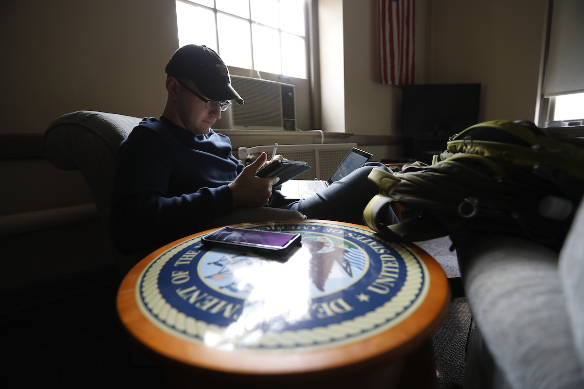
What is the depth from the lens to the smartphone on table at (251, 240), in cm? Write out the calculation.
Edges: (204, 235), (300, 245)
Actual size across the line of sight ~ 21.3 cm
Apparent size = sqrt((300 - 204)**2 + (245 - 235)**2) = 97 px
Focal length ~ 270 px
Distance from the camera = focal length * actual size / apparent size = 270 * 21.3 / 97 = 59.3 cm
